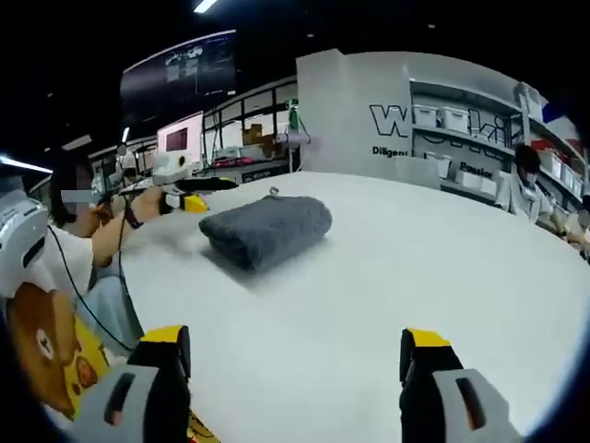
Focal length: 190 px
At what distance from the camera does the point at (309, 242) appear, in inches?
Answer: The estimated depth of the point at (309, 242) from the camera is 12.6 in.
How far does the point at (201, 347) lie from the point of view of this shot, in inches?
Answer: The z-distance from the camera to the point at (201, 347) is 6.2 in.
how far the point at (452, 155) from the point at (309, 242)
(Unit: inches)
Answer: The Euclidean distance from the point at (452, 155) to the point at (309, 242) measures 105.2 in.
